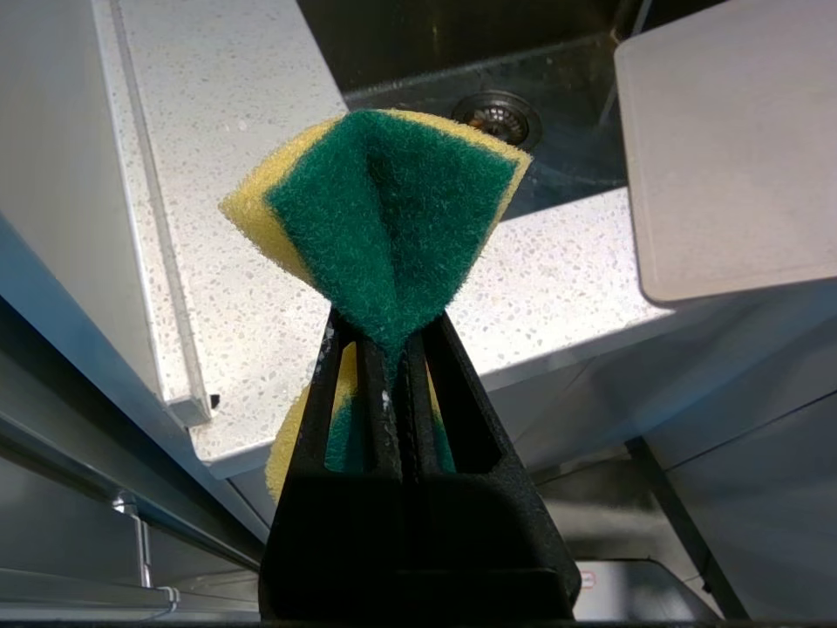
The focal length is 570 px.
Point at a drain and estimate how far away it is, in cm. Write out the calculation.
Location: (495, 112)
Opposite edges: (464, 98), (540, 132)
Size in pixels = √((540 − 464)² + (132 − 98)²) = 83 px
Actual size ≈ 11.3 cm
Distance = focal length × actual size / size in pixels = 570 × 11.3 / 83 = 77.6 cm
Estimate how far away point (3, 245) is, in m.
0.162
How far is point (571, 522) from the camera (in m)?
1.064
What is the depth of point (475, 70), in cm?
78.6
